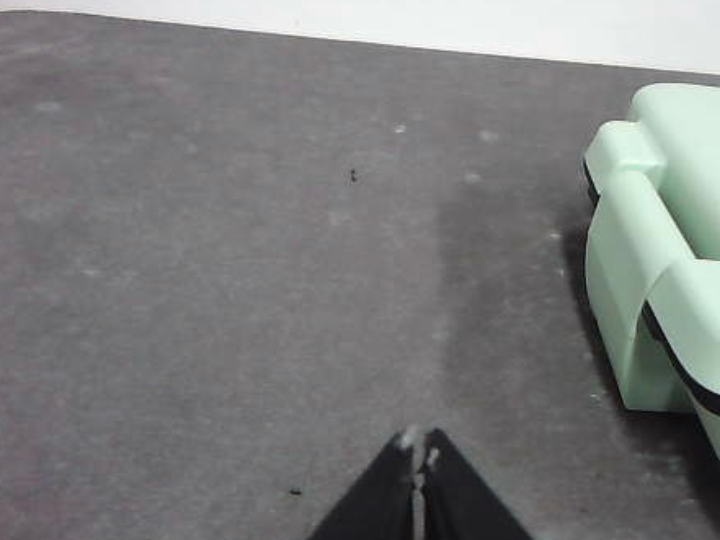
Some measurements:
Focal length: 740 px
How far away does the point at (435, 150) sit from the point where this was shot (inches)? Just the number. 19.6
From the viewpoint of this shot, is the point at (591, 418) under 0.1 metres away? Nope
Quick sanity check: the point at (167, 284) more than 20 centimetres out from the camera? Yep
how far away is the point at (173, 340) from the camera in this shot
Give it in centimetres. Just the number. 32.0
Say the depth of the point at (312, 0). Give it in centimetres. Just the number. 68.2
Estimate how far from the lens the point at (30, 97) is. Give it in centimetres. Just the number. 52.5
